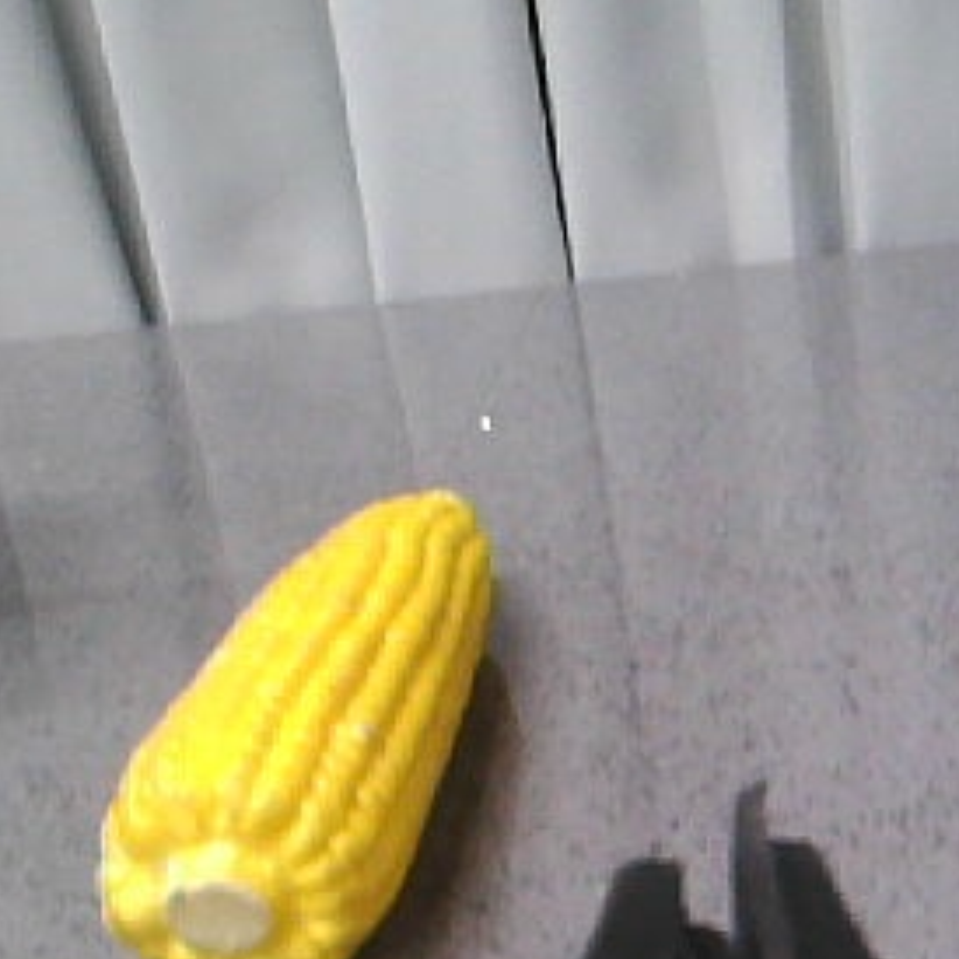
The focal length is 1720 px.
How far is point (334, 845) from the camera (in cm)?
28.2
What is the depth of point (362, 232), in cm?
79.3
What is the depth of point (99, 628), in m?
0.465
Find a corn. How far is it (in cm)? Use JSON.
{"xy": [260, 834], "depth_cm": 27.9}
